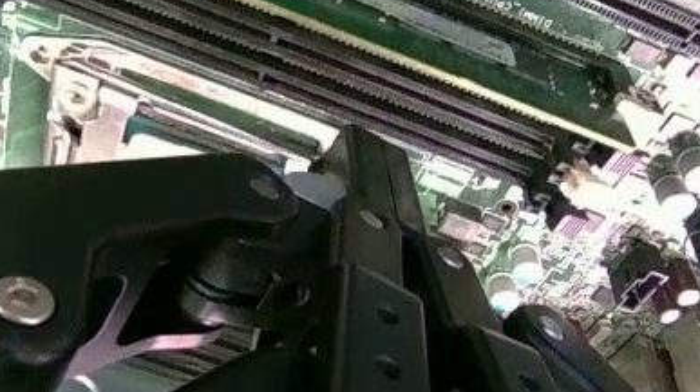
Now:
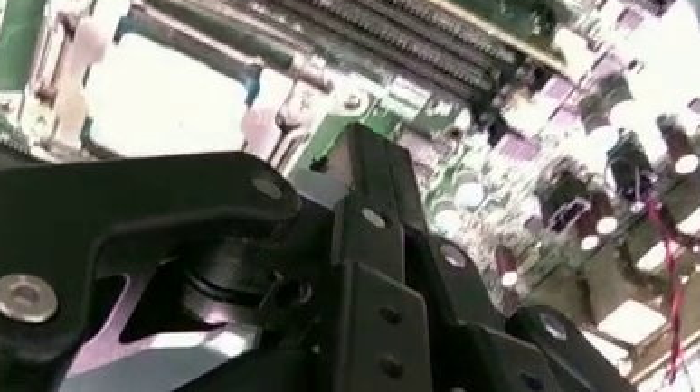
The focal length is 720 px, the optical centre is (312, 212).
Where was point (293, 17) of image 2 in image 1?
[316, 101]
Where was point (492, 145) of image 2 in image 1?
[551, 225]
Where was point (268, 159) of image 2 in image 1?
hidden
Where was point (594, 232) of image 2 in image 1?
[675, 305]
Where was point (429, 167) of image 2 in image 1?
[481, 243]
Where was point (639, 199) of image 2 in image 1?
out of view
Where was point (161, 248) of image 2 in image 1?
on the gripper
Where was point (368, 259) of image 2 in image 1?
on the gripper
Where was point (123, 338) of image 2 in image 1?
on the gripper
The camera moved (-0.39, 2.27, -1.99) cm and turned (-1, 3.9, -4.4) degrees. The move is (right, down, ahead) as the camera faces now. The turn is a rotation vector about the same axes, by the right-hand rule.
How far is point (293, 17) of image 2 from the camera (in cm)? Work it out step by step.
In image 1: (316, 101)
Lens distortion: small
Without the rotation = (316, 101) rotated by (1, -3.9, 4.4) degrees = (276, 87)
Parallax in y = 87 − 17 = 70 px
Pixels from centre = 87 − 212 = -125 px
Depth = (focal length × move down − pixels from centre × move ahead) / parallax = (720 × 2.27 − (-125) × (-1.99)) / 70 = (1634.4 − 248.75) / 70 = 1385.65 / 70 = 19.8 cm
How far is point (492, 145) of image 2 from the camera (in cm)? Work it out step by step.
In image 1: (551, 225)
Lens distortion: small
Without the rotation = (551, 225) rotated by (1, -3.9, 4.4) degrees = (497, 228)
Parallax in y = 228 − 145 = 83 px
Pixels from centre = 228 − 212 = 16 px
Depth = (focal length × move down − pixels from centre × move ahead) / parallax = (720 × 2.27 − 16 × (-1.99)) / 83 = (1634.4 − (-31.84)) / 83 = 1666.24 / 83 = 20.1 cm
